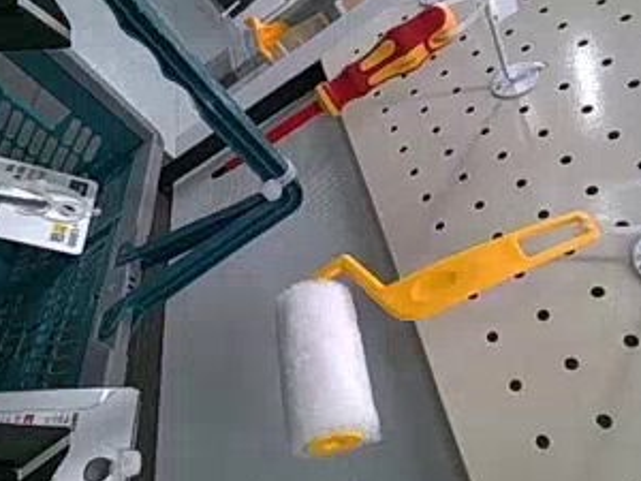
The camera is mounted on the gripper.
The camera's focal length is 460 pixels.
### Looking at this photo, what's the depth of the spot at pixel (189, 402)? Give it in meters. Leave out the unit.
0.403

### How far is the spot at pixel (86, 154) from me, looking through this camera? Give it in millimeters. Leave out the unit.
347

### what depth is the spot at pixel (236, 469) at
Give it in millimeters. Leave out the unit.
342

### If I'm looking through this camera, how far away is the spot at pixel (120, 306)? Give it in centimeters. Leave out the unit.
23.2

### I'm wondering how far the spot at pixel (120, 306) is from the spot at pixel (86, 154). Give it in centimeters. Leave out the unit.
17.1

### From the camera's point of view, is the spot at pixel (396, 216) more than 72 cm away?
nope

